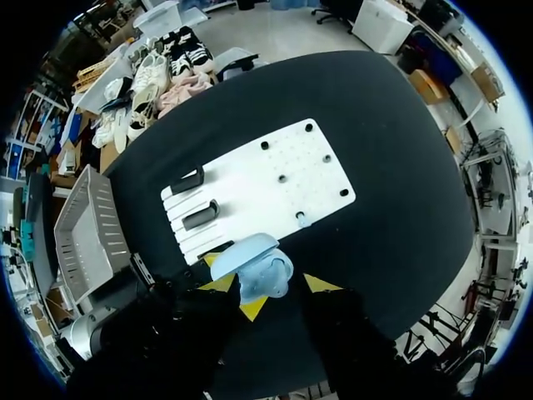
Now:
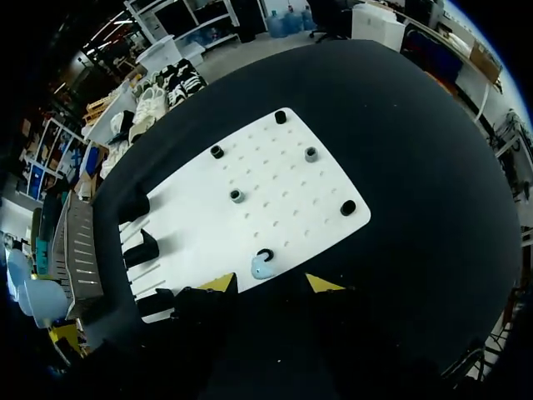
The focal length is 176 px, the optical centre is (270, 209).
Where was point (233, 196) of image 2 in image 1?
[280, 178]
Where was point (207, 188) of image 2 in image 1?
[258, 171]
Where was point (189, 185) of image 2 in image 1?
[241, 166]
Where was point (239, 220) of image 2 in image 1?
[282, 193]
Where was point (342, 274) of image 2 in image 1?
[337, 228]
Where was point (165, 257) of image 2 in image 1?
[222, 218]
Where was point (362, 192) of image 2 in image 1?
[353, 185]
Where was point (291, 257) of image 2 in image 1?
[313, 216]
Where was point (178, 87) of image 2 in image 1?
[183, 57]
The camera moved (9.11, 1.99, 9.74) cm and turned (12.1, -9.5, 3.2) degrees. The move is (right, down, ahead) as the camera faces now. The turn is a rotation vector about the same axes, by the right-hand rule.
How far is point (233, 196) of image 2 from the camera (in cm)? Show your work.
In image 1: (280, 178)
Lens distortion: small
With the camera's turn undone = (280, 178) rotated by (-12.1, 9.5, -3.2) degrees = (309, 214)
Shift in x = 309 - 233 = 76 px
Pixels from centre = 309 - 270 = 39 px
Depth = (focal length * move right - pixels from centre * move ahead) / shift = (176 * 9.11 - 39 * 9.74) / 76 = (1603.36 - 379.86) / 76 = 1223.5 / 76 = 16.1 cm
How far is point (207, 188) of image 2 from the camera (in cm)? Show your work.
In image 1: (258, 171)
Lens distortion: small
With the camera's turn undone = (258, 171) rotated by (-12.1, 9.5, -3.2) degrees = (286, 209)
Shift in x = 286 - 207 = 79 px
Pixels from centre = 286 - 270 = 16 px
Depth = (focal length * move right - pixels from centre * move ahead) / shift = (176 * 9.11 - 16 * 9.74) / 79 = (1603.36 - 155.84) / 79 = 1447.52 / 79 = 18.3 cm
